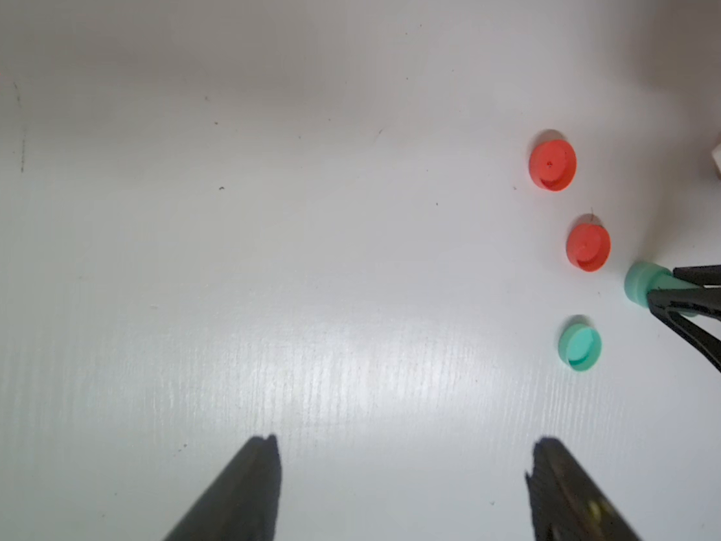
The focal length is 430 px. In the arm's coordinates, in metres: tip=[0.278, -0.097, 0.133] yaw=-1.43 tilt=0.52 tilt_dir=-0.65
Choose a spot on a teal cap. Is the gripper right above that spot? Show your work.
Teal cap: at (578, 341)
Spot straight below the gripper: (310, 301)
Error right in the image ≈ 0.160 m
Error up in the image ≈ -0.041 m
Image right, in the arm's axes = (cos(yaw), sin(yaw)) = (cos(-1.43), sin(-1.43)) = (0.140, -0.990)
Image up, in the arm's axes = (-sin(yaw), cos(yaw)) = (0.990, 0.140)
Move = error right · image right + error up · image up = 0.160 · (0.140, -0.990) + (-0.041) · (0.990, 0.140) = (-0.018, -0.164) m
Goal = tip + move = (0.278, -0.097) + (-0.018, -0.164) = (0.260, -0.261) m
Distance to move = √((-0.018)² + (-0.164)²) = 0.165 m
Lined up (within 0.02 m)? 0.165 ≥ 0.02, so no
